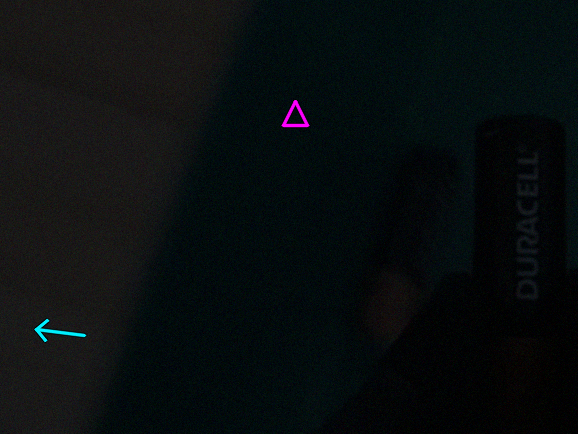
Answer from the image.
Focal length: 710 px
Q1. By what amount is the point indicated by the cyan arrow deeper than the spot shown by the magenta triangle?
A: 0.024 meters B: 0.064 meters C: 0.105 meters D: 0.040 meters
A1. B: 0.064 meters

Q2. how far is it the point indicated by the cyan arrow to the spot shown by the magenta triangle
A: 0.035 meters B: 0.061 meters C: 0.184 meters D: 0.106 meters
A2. D: 0.106 meters

